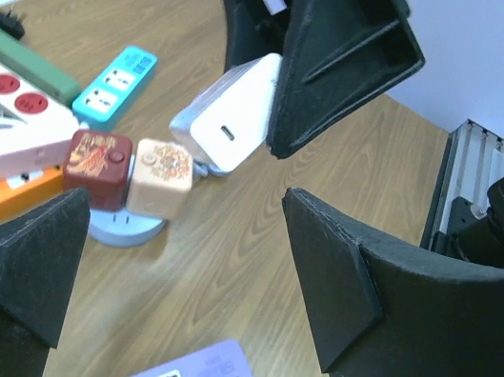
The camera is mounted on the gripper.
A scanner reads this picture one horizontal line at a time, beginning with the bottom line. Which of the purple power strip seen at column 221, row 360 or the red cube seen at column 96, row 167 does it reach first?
the purple power strip
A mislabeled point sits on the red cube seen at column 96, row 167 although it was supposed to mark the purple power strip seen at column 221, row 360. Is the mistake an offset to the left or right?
left
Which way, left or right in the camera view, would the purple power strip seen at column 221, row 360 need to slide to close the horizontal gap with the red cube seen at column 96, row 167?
left
